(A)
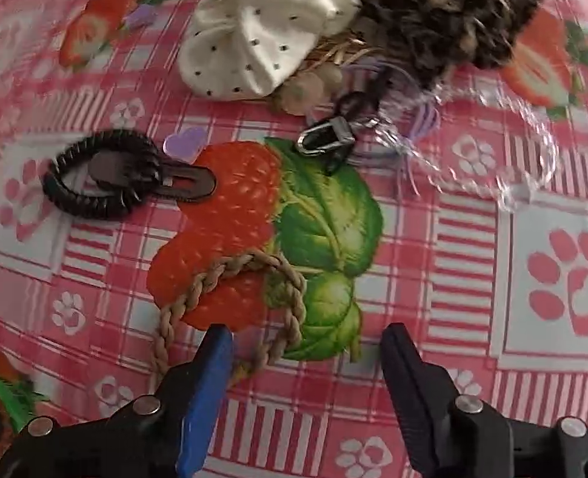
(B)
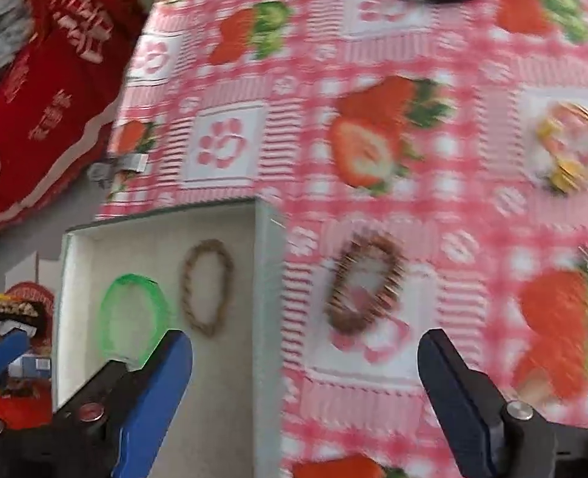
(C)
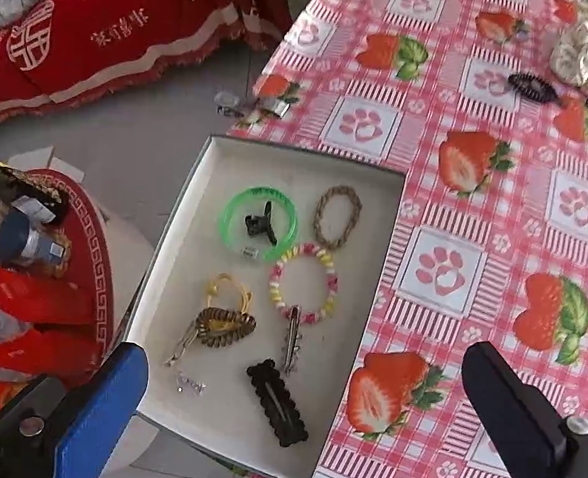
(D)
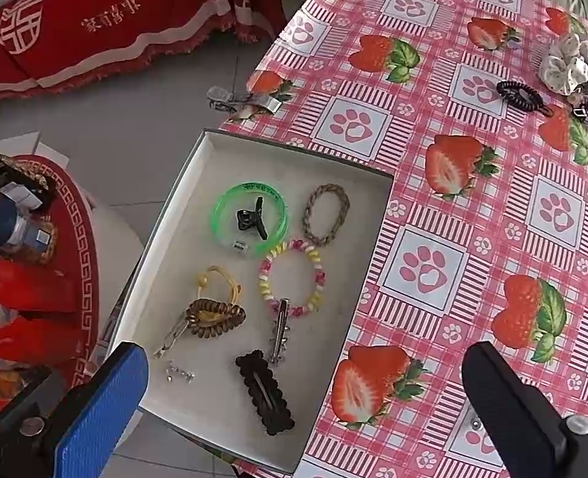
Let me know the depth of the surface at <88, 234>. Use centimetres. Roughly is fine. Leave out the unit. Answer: 64
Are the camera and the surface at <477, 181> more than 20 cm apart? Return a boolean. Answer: True
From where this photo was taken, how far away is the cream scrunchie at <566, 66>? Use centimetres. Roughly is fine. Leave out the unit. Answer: 37
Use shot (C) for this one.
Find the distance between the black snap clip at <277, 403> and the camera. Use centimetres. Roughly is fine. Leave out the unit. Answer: 31
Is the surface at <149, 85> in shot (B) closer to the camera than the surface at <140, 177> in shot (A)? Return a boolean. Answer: False
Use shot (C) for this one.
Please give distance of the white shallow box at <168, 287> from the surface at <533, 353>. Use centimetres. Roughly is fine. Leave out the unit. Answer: 36
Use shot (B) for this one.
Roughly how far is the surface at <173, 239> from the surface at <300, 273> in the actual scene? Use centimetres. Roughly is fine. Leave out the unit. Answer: 11
